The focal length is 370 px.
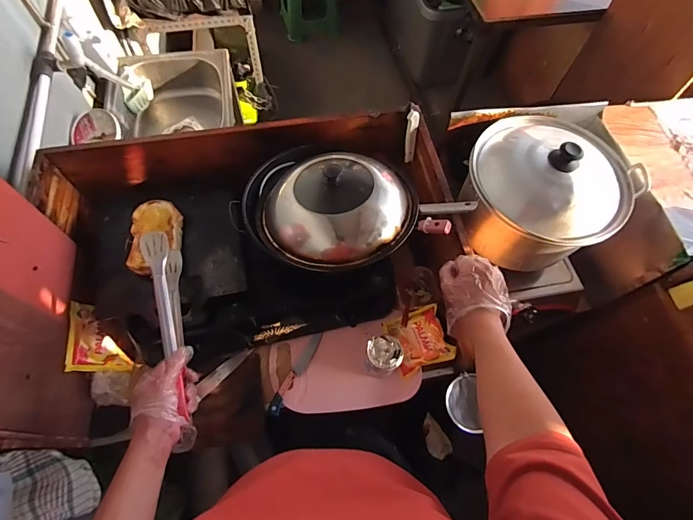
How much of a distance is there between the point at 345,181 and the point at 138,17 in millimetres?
1357

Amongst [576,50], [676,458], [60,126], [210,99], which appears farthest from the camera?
[576,50]

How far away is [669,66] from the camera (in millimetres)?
1293

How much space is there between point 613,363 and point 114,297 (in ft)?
4.194

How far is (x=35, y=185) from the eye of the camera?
0.743 meters

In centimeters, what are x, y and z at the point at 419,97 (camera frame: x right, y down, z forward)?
(46.7, -103.0, 236.5)

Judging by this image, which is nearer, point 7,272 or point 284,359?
point 7,272

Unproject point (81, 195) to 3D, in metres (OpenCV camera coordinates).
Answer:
(-0.626, -0.153, 0.878)

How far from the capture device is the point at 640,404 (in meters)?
0.964

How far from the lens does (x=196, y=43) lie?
2080 mm

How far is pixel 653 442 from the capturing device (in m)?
0.931

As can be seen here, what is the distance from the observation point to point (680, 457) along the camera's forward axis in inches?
34.41

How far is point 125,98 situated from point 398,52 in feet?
5.940

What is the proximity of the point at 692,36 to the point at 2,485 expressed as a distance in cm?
202.5

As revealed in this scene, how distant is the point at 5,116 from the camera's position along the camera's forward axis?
83.4cm

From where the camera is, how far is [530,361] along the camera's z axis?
4.047 ft

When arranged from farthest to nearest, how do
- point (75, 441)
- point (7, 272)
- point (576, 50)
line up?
point (576, 50) > point (75, 441) > point (7, 272)

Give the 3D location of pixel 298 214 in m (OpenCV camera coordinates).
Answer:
(-0.099, -0.093, 0.763)

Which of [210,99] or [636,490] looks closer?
[636,490]

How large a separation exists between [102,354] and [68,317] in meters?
0.102

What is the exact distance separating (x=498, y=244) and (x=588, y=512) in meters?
0.571

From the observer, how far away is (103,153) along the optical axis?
82.7 cm

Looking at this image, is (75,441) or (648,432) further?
(648,432)
